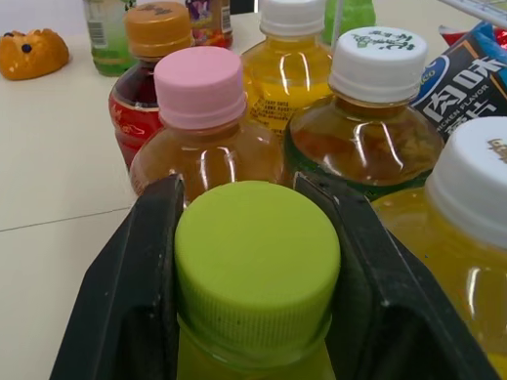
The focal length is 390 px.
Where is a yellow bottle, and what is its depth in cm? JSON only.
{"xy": [456, 222], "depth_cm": 8.7}
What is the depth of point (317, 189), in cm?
8.4
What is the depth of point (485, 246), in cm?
8.4
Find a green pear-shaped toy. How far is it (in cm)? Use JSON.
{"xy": [359, 14], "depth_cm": 47.2}
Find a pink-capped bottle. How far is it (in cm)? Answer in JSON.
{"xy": [207, 143], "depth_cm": 13.4}
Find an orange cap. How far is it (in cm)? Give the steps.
Location: (157, 25)
Endpoints: (127, 35), (190, 22)
Size in pixels = sqrt((190 - 127)**2 + (35 - 22)**2) = 64 px
Physical size ~ 2.9 cm
Depth = focal length * physical size / size in pixels = 390 * 2.9 / 64 = 17.7 cm
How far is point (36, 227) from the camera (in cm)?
28.4
